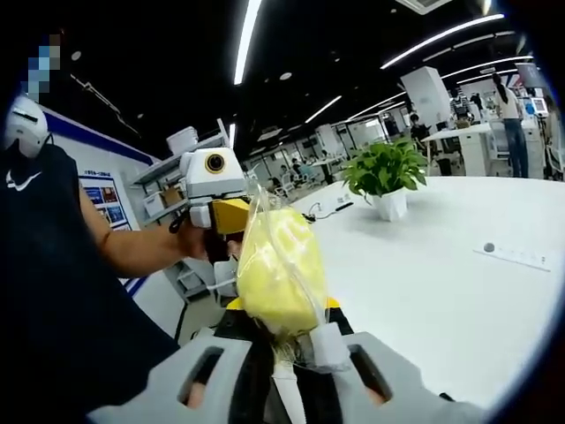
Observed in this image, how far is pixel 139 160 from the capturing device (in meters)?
2.40

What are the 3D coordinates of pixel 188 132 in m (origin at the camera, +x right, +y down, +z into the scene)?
(-1.281, -1.017, 2.119)

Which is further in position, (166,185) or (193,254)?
(166,185)

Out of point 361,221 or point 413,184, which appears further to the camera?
point 361,221

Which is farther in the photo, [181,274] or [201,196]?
[181,274]

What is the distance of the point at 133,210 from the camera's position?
1843mm

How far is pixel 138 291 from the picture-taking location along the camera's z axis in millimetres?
1349

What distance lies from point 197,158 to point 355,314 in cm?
44.5

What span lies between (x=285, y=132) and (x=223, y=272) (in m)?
5.29

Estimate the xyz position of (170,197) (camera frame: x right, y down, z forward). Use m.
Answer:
(-1.412, -0.140, 2.018)

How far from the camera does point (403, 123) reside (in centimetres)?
423.6

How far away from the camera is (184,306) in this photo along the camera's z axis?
208.9cm

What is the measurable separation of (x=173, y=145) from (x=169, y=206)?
805 millimetres

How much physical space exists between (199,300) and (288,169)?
15.057ft

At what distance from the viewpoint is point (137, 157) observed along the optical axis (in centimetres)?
234.4

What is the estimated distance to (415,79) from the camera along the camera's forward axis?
3.18 meters

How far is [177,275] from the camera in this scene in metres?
2.29
